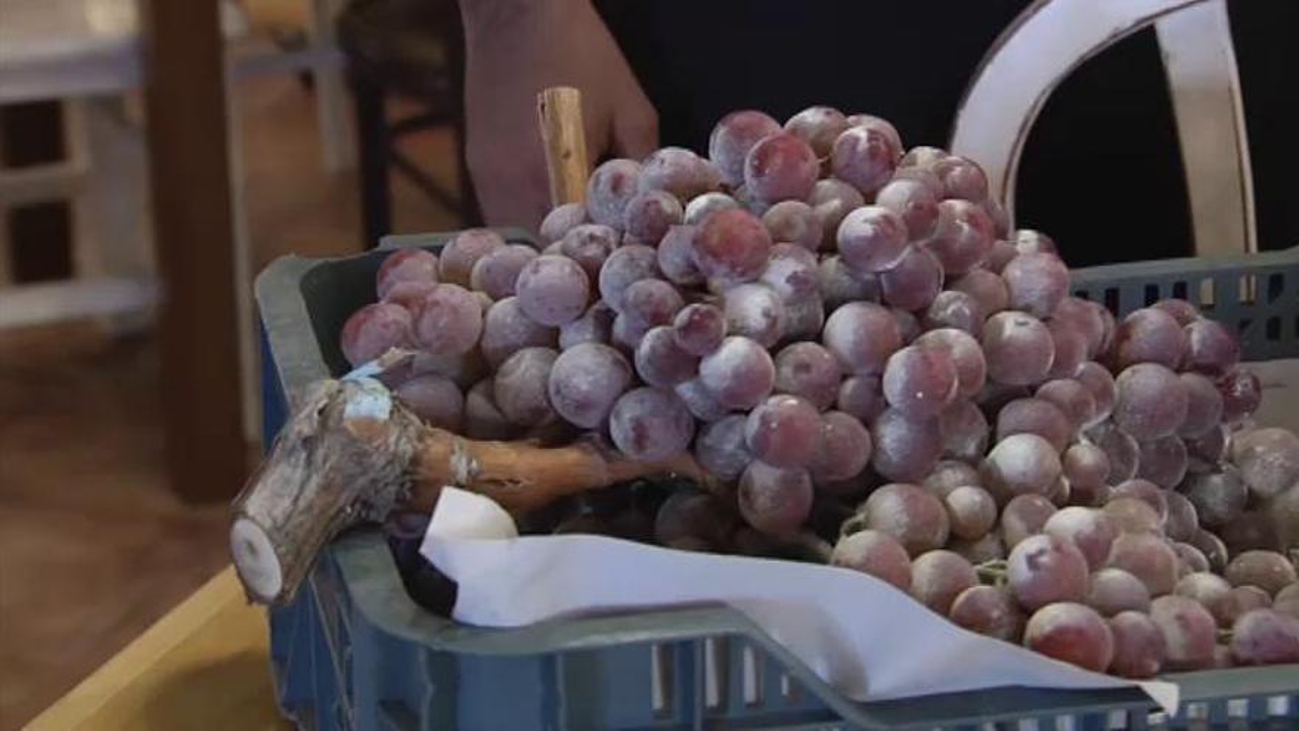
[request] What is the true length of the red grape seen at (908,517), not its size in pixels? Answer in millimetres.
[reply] ~26 mm.
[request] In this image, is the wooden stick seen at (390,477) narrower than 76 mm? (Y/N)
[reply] Y.
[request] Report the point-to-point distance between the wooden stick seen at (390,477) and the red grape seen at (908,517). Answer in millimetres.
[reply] ~154 mm.
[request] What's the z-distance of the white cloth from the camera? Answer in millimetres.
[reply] ~947 mm.
